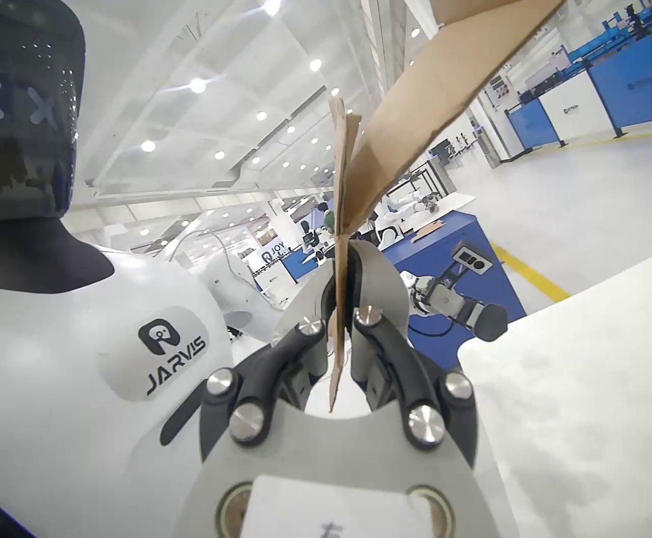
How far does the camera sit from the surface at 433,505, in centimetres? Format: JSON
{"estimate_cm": 4.5}

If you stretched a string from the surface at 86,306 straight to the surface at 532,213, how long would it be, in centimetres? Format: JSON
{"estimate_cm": 361.7}

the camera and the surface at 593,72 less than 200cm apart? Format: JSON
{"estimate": false}

